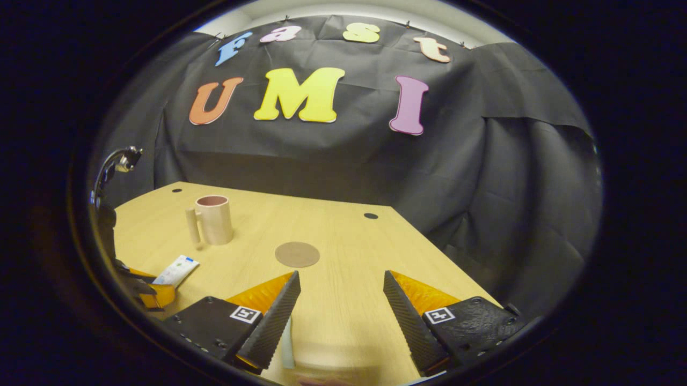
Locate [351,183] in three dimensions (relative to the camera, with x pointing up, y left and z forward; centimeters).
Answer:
(6.6, -2.7, 69.6)

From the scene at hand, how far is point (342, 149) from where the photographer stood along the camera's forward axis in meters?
0.651

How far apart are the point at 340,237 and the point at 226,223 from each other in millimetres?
269

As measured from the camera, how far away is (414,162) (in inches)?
25.87

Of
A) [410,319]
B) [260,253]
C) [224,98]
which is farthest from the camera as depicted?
[224,98]

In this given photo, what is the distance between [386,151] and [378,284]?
55.6 centimetres

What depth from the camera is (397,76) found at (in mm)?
512

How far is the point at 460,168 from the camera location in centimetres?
63.2

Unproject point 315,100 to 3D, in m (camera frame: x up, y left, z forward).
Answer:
(0.452, 0.122, 0.590)

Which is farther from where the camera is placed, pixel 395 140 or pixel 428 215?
pixel 428 215

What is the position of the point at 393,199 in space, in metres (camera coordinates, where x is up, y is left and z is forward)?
(-0.008, -0.207, 0.710)

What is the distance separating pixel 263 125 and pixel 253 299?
73.4cm

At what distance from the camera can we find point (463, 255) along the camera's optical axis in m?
0.641

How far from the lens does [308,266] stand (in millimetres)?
286

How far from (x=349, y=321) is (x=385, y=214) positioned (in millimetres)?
517

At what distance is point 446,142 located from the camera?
2.007ft

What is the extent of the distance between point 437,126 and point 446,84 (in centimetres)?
28.3

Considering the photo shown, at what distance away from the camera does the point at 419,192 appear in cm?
69.0

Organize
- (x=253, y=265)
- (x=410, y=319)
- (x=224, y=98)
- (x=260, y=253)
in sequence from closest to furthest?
(x=410, y=319), (x=253, y=265), (x=260, y=253), (x=224, y=98)

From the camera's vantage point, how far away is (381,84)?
1.845ft

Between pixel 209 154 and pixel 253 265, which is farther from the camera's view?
pixel 209 154

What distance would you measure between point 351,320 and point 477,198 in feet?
2.500

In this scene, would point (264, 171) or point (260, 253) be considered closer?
point (260, 253)
